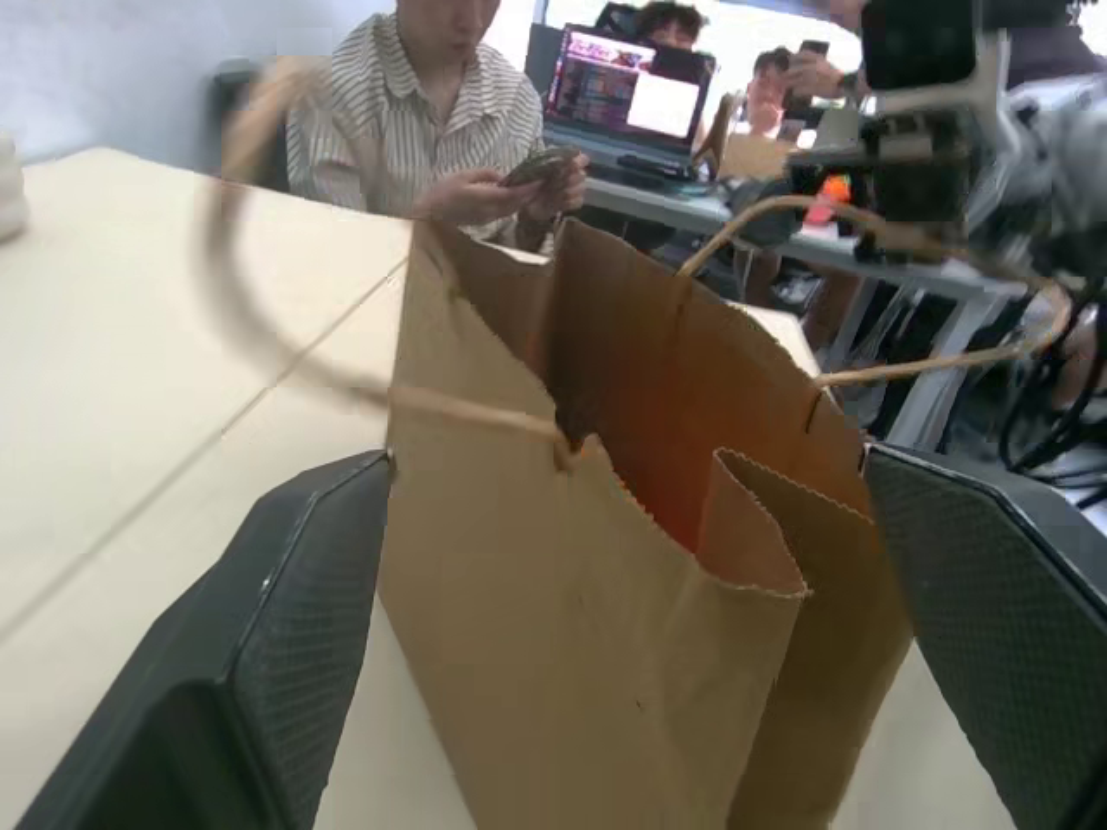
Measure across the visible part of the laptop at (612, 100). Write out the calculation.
Actual span: about 31.4 cm
Edges: (551, 86), (697, 120)
Span in pixels = sqrt((697 - 551)^2 + (120 - 86)^2) = 150 px
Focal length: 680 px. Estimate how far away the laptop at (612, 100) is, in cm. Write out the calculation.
Distance from the camera = focal length * actual span / span in pixels = 680 * 31.4 / 150 = 142.3 cm
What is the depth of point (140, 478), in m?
0.354
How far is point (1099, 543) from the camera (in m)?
0.066
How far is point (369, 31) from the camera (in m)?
0.957
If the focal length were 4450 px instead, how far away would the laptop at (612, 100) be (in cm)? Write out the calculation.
Distance from the camera = focal length * actual span / span in pixels = 4450 * 31.4 / 150 = 931.5 cm
